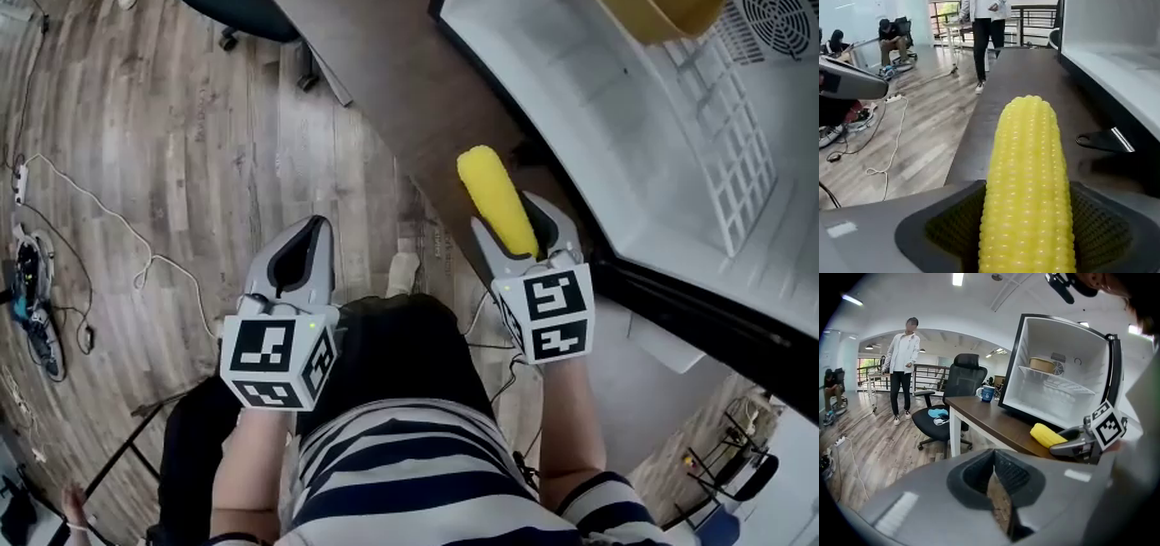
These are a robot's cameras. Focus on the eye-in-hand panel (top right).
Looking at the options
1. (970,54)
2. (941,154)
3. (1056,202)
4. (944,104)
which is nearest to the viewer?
(1056,202)

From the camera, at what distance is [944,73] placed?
8.480ft

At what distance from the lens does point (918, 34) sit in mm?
4377

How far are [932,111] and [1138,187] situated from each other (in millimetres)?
1828

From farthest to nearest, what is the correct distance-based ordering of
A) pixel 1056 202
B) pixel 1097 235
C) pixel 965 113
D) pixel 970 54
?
pixel 970 54
pixel 965 113
pixel 1056 202
pixel 1097 235

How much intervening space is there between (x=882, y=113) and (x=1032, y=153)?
2.151 m

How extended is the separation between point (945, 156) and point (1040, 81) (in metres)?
1.084

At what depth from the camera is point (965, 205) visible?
0.283 ft

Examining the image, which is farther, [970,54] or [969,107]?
[970,54]

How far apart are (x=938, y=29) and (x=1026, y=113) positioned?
216.97 inches

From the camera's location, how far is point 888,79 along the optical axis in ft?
9.190

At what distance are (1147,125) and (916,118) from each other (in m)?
1.826

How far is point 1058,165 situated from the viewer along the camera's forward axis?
0.100 m

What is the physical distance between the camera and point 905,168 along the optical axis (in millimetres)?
1197

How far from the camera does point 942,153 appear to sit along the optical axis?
126.0 centimetres

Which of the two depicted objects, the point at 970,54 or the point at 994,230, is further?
the point at 970,54

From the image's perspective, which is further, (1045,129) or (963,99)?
(963,99)

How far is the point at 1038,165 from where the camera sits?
100 millimetres

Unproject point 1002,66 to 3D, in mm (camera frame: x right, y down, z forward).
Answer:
(25, -158, 343)

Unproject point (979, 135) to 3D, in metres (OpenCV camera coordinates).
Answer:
(-0.010, -0.001, 0.178)

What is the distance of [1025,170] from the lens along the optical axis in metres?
0.101

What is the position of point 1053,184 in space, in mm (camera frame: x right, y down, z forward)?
(37, 30, 93)

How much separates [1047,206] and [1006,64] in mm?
338
